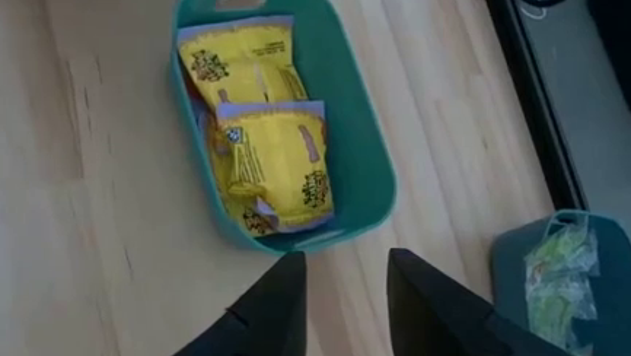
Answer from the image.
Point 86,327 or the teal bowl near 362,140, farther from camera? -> the teal bowl near 362,140
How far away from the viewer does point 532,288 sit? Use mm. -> 349 mm
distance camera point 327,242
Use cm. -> 26.6 cm
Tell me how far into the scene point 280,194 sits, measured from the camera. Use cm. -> 28.1 cm
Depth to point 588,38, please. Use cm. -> 216.4 cm
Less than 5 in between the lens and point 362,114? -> no
